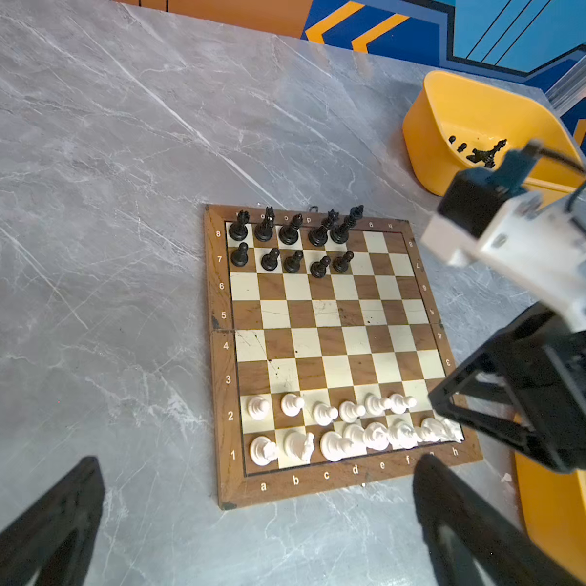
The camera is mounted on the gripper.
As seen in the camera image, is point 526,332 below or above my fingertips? above
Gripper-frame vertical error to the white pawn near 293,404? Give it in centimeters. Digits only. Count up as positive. -10.6
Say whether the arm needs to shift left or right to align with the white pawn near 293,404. right
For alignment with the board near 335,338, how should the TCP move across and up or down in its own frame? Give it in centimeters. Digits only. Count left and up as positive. [-7.2, -8.7]
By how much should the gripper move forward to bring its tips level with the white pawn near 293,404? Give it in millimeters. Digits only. 131
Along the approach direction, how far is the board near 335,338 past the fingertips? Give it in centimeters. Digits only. 18.8
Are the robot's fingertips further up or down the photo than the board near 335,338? down
